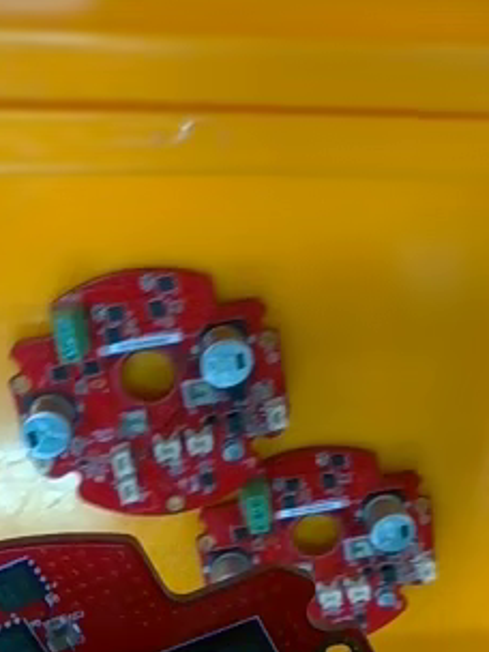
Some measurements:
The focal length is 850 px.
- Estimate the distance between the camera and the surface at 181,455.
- Roughly 29.4 cm.
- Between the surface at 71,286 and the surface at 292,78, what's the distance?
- Roughly 11.7 cm.
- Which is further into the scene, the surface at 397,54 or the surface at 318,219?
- The surface at 318,219.
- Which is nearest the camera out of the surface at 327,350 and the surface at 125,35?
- The surface at 125,35.
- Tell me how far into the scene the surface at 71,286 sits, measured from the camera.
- Roughly 27.4 cm.
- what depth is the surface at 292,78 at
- Roughly 18.7 cm.
